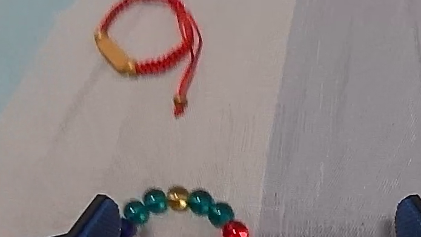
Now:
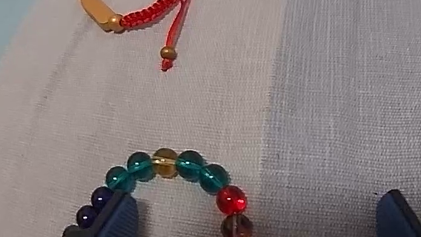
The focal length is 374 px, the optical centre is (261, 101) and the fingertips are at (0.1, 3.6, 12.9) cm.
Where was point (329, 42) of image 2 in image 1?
[322, 97]
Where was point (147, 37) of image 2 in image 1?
[160, 84]
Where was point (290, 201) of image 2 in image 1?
[285, 233]
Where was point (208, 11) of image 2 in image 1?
[216, 64]
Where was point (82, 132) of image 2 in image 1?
[97, 165]
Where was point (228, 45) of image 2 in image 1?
[233, 96]
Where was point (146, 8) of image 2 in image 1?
[160, 57]
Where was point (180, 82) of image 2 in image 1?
[190, 127]
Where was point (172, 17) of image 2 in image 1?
[183, 67]
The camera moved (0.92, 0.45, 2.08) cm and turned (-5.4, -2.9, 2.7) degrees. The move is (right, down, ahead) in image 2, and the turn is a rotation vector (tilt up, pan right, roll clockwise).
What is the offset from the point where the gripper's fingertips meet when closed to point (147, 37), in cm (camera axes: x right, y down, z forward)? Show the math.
In image 1: (160, 84)
Lens distortion: too large to triangulate
Depth ≈ 15.9 cm
Right of the camera ≈ -5.0 cm
Down from the camera ≈ -2.8 cm
Offset = (right, down, depth) - fingertips = (-5.0, -2.8, 15.9) - (0.1, 3.6, 12.9) = (-5.1, -6.4, 3.0) cm
Is that point where the fingertips would close? no
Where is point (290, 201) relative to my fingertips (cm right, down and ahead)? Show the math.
In image 1: (285, 233)
Lens distortion: too large to triangulate
Depth ≈ 12.1 cm
Right of the camera ≈ 1.0 cm
Down from the camera ≈ 3.4 cm
Offset = (right, down, depth) - fingertips = (1.0, 3.4, 12.1) - (0.1, 3.6, 12.9) = (0.9, -0.2, -0.8) cm
Is that point where the fingertips would close? yes
